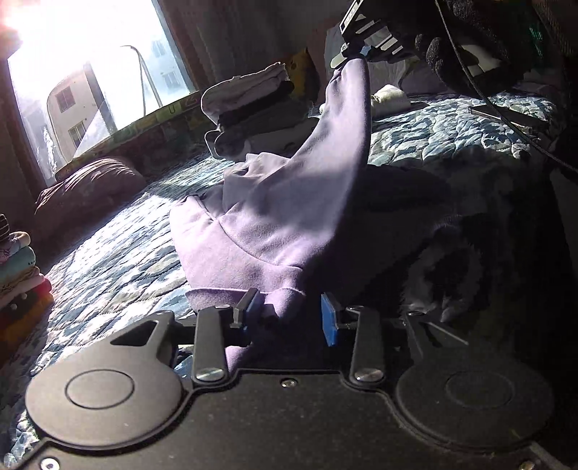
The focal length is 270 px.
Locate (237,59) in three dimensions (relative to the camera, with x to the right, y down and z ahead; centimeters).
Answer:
(-38.6, -127.7, 166.6)

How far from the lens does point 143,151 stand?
1600 millimetres

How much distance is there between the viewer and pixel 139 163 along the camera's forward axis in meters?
1.610

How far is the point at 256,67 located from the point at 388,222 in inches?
80.21

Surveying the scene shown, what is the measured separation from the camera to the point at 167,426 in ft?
0.133

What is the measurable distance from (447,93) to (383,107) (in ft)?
0.930

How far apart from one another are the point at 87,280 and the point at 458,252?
520 millimetres

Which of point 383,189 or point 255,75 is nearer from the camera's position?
point 383,189

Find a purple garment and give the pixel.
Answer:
[289, 217]

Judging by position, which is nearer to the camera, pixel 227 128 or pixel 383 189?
pixel 383 189

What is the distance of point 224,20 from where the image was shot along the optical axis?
4.891 feet

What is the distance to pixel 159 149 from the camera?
1.658 metres

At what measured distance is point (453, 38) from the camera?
0.461 feet

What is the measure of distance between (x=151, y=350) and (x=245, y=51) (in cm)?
214.8

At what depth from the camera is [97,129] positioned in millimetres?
1398

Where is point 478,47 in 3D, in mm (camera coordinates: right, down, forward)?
(156, -154, 140)

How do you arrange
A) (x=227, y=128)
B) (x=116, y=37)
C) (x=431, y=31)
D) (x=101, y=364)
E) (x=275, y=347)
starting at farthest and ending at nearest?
(x=116, y=37)
(x=227, y=128)
(x=431, y=31)
(x=275, y=347)
(x=101, y=364)

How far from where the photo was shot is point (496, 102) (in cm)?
40.9
